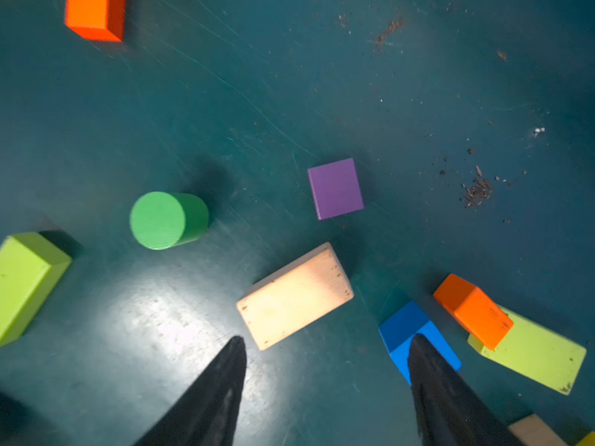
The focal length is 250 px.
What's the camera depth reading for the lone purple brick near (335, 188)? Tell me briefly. Looks like 0.148 meters.
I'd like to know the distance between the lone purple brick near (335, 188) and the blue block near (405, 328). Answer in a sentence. It comes to 0.088 meters.
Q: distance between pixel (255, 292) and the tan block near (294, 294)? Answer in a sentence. I get 0.022 meters.
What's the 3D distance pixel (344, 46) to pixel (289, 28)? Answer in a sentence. That's roughly 0.037 meters.
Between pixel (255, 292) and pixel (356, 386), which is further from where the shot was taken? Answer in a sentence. It's pixel (356, 386).
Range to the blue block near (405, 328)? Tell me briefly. About 0.146 meters.
